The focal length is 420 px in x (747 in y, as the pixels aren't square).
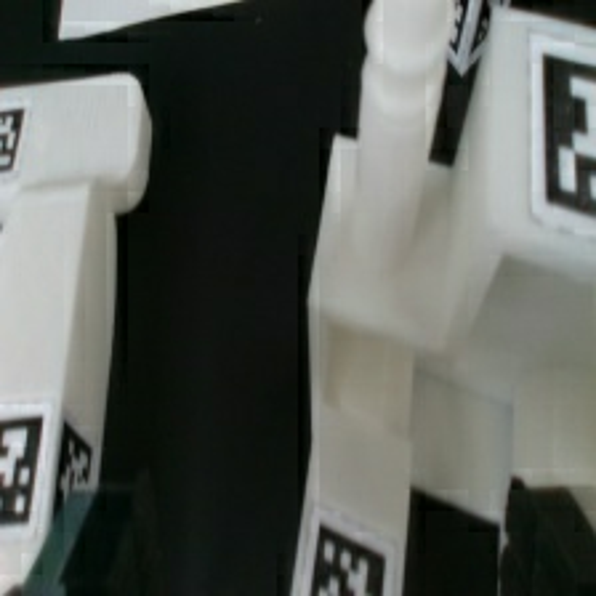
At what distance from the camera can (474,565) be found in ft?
0.486

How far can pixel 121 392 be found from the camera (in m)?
0.170

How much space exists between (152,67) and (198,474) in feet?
0.410

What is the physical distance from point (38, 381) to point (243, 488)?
72 millimetres

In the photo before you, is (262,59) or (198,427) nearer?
(198,427)

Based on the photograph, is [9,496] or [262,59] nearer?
[9,496]

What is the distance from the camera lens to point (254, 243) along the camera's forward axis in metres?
0.186

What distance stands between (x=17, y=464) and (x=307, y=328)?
4.07 inches

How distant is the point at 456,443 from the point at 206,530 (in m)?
0.095

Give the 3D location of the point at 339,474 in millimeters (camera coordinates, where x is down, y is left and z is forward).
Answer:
(31, -11, 129)

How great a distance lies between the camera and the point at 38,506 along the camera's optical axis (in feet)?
0.426

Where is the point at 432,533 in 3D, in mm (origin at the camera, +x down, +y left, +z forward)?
(48, -47, 151)

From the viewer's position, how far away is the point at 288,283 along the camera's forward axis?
7.10 inches

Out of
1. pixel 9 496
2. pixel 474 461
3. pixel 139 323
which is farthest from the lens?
pixel 139 323

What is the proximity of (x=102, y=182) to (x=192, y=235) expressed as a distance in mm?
38

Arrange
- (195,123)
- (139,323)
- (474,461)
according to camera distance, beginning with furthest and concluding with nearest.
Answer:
(195,123)
(139,323)
(474,461)

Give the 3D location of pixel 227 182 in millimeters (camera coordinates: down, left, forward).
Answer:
(-29, 35, 196)

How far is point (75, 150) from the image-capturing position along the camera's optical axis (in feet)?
0.579

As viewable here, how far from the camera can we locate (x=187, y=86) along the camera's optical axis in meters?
0.213

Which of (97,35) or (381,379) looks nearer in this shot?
(381,379)

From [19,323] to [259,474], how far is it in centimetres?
8.9

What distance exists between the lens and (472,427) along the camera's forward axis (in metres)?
0.160

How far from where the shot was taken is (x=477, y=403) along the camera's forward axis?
0.162 metres
